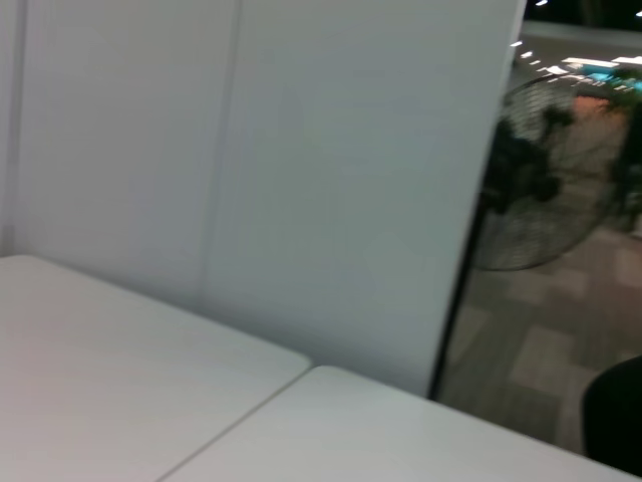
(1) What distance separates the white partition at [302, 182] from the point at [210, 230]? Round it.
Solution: about 7 in
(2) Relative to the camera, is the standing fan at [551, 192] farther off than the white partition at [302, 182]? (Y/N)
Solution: Y
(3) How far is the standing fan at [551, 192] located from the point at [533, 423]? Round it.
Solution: about 40 in
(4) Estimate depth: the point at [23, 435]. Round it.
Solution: about 24 in
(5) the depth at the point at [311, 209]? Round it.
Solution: about 35 in
